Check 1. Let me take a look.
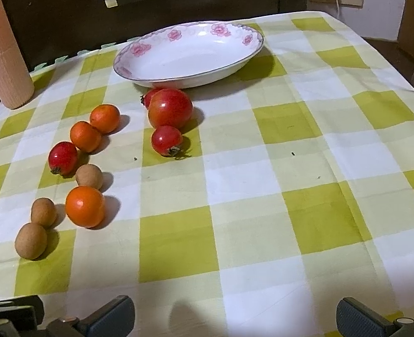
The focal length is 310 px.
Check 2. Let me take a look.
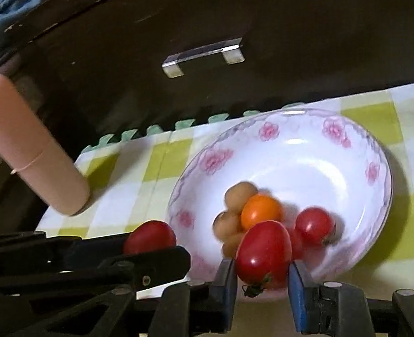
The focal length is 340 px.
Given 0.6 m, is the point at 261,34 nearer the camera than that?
yes
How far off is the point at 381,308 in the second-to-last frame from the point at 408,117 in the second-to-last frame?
0.21 m
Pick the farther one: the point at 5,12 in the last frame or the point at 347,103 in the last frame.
the point at 5,12 in the last frame
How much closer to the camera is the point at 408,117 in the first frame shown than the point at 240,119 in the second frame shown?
0.11 m
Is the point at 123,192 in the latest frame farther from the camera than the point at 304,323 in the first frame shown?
yes
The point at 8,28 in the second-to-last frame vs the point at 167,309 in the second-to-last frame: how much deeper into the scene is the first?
0.16 m
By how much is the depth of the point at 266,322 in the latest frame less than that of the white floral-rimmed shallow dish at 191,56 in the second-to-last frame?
0.18 m
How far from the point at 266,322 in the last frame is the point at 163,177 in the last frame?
0.21 m
